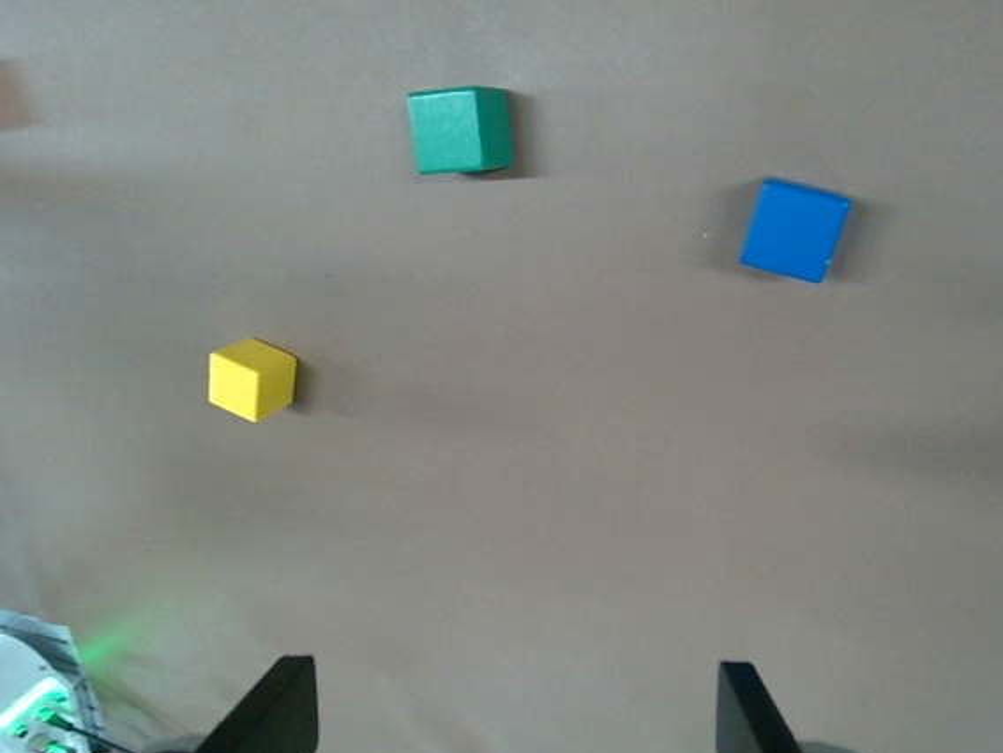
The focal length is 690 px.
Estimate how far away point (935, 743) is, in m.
0.55
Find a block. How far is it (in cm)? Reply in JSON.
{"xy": [461, 124], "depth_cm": 42.6}
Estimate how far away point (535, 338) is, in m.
0.52
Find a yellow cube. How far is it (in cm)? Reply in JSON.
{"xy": [253, 372], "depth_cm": 56.3}
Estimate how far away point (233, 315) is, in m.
0.60
